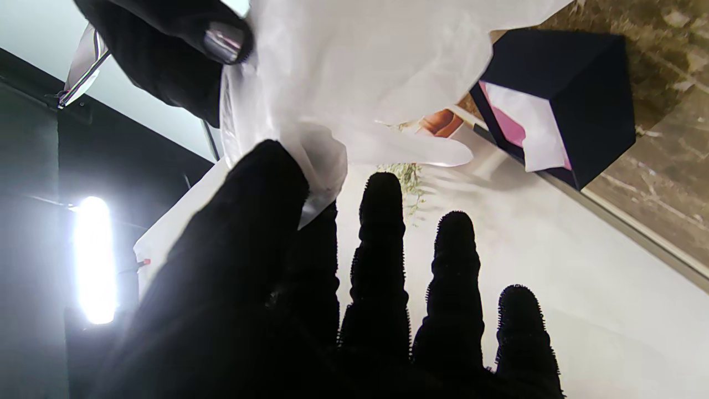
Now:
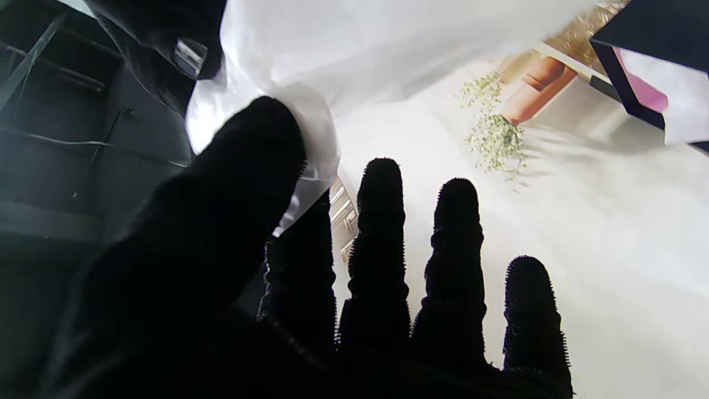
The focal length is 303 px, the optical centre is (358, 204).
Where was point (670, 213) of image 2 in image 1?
[540, 241]
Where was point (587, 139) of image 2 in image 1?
[473, 177]
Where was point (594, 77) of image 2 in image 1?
[476, 125]
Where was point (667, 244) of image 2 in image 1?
[540, 269]
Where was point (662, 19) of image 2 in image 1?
[514, 58]
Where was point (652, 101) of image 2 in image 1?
[516, 137]
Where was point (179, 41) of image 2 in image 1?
moved
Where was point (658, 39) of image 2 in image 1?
[512, 73]
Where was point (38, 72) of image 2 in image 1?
out of view
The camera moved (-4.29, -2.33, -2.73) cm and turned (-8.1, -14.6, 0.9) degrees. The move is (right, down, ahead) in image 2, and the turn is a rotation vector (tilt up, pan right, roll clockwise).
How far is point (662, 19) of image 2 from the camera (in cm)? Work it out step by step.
In image 1: (514, 58)
Lens distortion: too large to triangulate
Estimated depth ≈ 24.7 cm
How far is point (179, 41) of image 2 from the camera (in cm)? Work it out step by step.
In image 1: it moved, so can't triangulate
Estimated depth ≈ 12.4 cm
